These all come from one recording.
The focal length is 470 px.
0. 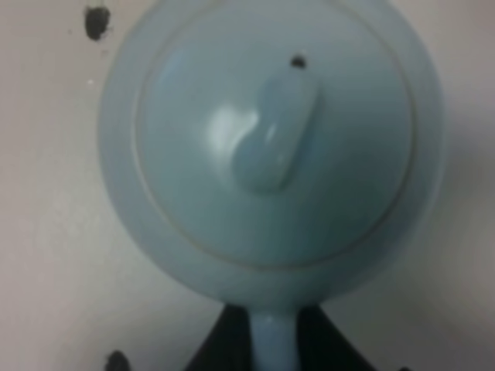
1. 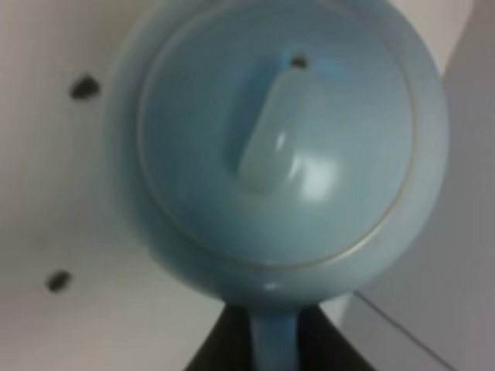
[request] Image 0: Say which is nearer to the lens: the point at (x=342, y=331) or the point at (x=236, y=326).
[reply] The point at (x=236, y=326)
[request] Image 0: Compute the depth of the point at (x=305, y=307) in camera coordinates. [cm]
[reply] 11 cm
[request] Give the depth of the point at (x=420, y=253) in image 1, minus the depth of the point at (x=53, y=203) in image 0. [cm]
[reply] 22 cm
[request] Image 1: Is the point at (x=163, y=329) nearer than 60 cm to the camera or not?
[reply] Yes
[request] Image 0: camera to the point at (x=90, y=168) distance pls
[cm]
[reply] 16 cm
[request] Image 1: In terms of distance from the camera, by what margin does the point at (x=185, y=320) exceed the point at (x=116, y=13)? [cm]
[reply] 10 cm
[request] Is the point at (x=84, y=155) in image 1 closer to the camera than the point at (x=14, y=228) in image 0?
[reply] No
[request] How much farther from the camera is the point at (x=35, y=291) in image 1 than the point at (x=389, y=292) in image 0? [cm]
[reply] 5 cm
